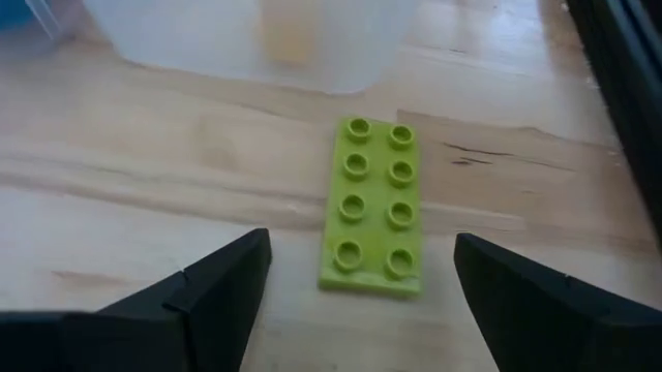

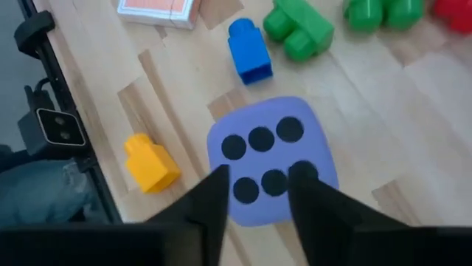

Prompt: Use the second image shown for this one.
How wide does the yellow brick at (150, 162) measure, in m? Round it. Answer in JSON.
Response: {"result_m": 0.04}

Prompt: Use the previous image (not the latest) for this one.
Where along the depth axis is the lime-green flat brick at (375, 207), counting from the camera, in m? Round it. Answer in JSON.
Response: {"result_m": 0.12}

